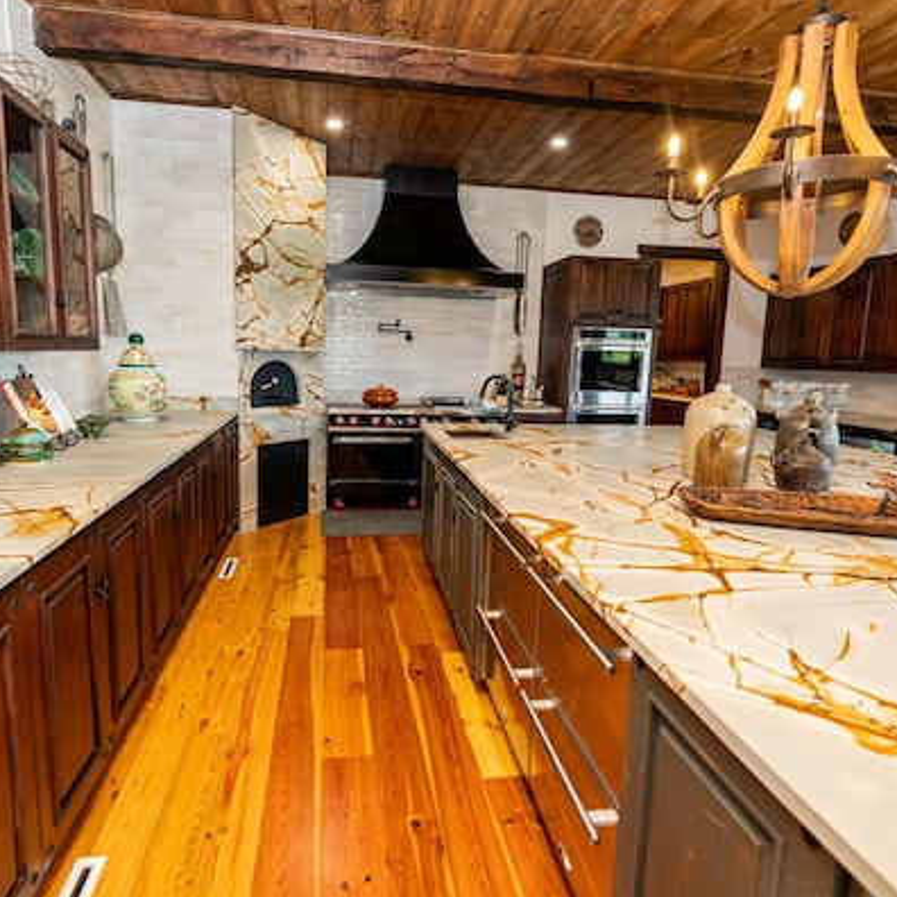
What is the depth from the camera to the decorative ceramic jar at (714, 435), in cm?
180.2
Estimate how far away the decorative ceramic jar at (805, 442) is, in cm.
174.4
